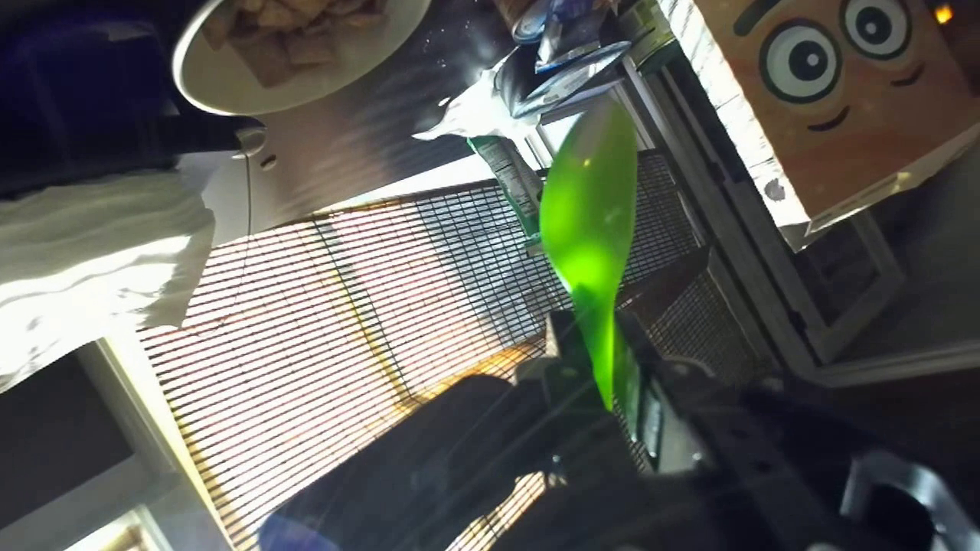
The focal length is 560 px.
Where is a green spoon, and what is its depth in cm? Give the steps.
Location: (590, 188)
Edge pixels: (545, 251), (627, 256)
Apparent size = √((627 - 545)² + (256 - 251)²) = 82 px
Physical size ≈ 2.4 cm
Depth = focal length × physical size / apparent size = 560 × 2.4 / 82 = 16.4 cm
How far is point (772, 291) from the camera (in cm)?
202.2
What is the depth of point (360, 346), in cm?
122.3
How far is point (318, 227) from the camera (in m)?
1.206
